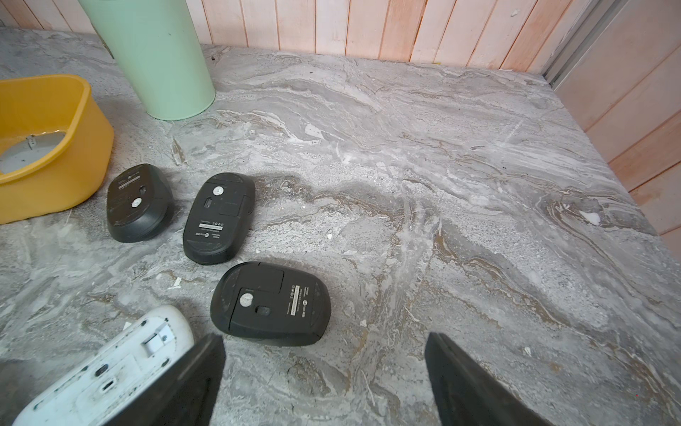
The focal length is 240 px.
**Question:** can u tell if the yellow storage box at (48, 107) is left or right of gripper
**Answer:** Left.

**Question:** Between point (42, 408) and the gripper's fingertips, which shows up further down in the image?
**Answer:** Point (42, 408).

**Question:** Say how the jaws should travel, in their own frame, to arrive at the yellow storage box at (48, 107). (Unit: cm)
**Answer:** Left 35.9 cm, up 6.2 cm, forward 26.1 cm.

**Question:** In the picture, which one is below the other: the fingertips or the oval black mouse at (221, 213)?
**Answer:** The fingertips.

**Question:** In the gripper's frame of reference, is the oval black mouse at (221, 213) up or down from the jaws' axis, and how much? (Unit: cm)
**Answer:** Down 2.1 cm.

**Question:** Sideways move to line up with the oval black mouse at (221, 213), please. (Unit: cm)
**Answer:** Left 10.7 cm.

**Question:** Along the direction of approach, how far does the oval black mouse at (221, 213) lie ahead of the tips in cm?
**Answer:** Around 14.7 cm.

